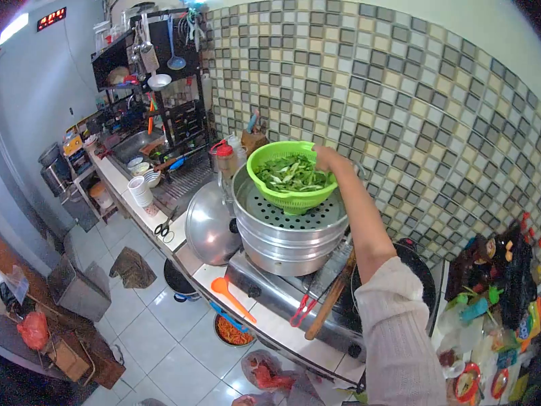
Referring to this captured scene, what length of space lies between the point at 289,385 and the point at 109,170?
2.566m

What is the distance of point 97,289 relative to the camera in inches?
51.78

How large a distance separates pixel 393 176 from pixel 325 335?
59.0 centimetres

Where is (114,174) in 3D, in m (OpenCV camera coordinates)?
(-1.686, -0.327, 1.773)

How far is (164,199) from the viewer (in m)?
0.853

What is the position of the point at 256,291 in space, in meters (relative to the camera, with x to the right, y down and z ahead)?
(-0.049, 0.307, 0.678)

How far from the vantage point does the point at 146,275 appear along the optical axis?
1424 mm

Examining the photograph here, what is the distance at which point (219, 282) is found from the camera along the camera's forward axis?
2.507 feet

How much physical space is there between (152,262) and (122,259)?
397mm

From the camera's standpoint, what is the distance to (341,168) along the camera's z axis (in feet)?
1.284

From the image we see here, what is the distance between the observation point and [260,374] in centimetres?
85.5

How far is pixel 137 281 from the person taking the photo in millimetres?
1381

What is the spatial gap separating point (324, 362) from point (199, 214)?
0.696m

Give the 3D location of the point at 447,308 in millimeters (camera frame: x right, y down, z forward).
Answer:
(647, 378, 473)

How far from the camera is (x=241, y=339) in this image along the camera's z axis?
1132 mm

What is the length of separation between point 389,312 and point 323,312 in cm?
46.2

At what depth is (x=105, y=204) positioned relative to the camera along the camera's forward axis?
1.692 m

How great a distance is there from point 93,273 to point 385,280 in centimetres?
240.4
